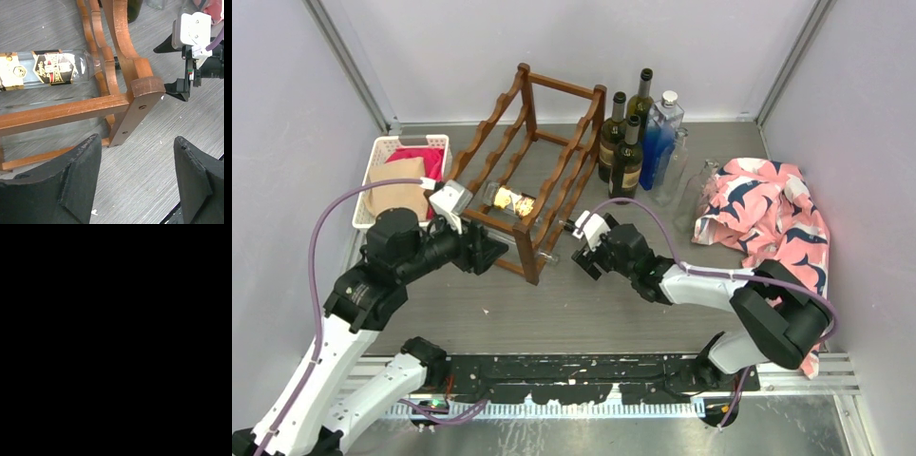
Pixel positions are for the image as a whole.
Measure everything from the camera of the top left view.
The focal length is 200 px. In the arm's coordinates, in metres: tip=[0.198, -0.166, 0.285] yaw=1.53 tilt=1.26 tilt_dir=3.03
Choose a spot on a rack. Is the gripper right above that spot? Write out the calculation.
Rack: pixel (138, 100)
Spot straight below the gripper: (108, 172)
Gap right in the picture ≈ 0.004 m
Gap up in the picture ≈ 0.037 m
Picture right, in the arm's axes = (cos(yaw), sin(yaw)) = (cos(1.53), sin(1.53)) = (0.041, 0.999)
Picture up, in the arm's axes = (-sin(yaw), cos(yaw)) = (-0.999, 0.041)
Move = gap right · picture right + gap up · picture up = 0.004 · (0.041, 0.999) + 0.037 · (-0.999, 0.041) = (-0.037, 0.006) m
Goal = tip + move = (0.198, -0.166) + (-0.037, 0.006) = (0.161, -0.160) m
Length of the move = √((-0.037)² + 0.006²) = 0.037 m
Lined up (within 0.02 m)? 0.037 ≥ 0.02, so no
